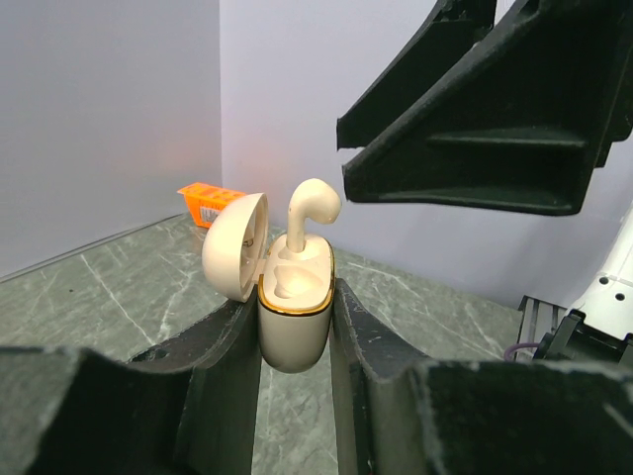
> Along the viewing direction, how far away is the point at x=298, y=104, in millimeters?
775 millimeters
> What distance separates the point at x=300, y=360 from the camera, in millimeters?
114 millimeters
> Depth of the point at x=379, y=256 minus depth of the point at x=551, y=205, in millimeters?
675 millimeters
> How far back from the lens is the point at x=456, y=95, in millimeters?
123 millimeters
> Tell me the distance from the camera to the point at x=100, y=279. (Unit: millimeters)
628 millimeters
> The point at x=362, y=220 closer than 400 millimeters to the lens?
no
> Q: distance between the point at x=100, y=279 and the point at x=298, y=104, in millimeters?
485 millimeters
